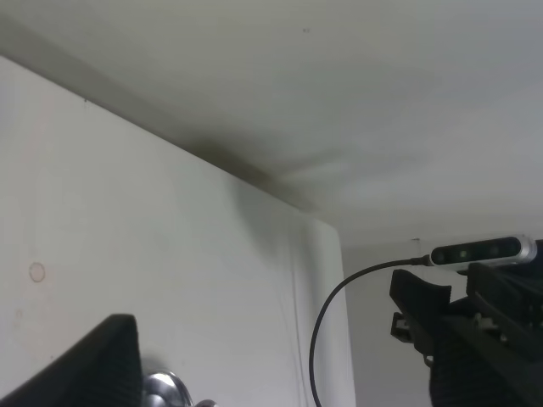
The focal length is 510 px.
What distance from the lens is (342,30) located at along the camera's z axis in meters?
0.381

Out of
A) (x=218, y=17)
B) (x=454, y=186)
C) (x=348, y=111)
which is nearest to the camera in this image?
(x=218, y=17)

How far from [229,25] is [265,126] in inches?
6.04

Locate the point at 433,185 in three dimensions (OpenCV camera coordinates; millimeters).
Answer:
(218, -23, 698)

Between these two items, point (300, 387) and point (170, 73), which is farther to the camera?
point (300, 387)

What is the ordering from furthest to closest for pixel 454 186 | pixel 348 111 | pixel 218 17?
pixel 454 186 → pixel 348 111 → pixel 218 17

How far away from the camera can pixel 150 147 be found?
0.390 meters

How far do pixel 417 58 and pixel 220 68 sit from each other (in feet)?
0.525

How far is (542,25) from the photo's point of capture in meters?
0.395

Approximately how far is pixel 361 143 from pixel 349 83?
12.6 cm

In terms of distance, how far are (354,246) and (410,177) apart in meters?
0.325

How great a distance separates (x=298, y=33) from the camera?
38.1 centimetres

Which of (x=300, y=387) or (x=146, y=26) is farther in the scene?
(x=300, y=387)

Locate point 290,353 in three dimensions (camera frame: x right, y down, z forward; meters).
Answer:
(0.021, 0.164, 0.563)

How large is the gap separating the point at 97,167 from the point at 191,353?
0.503 ft

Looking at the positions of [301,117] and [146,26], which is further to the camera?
[301,117]

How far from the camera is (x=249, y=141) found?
0.537 metres

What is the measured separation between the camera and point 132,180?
1.178 ft

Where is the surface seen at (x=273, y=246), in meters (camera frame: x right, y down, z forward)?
(0.002, 0.050, 0.577)

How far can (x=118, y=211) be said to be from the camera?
336mm

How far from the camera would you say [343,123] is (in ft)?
1.697

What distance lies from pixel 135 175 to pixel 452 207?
0.569 m

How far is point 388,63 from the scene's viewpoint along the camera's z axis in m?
0.425
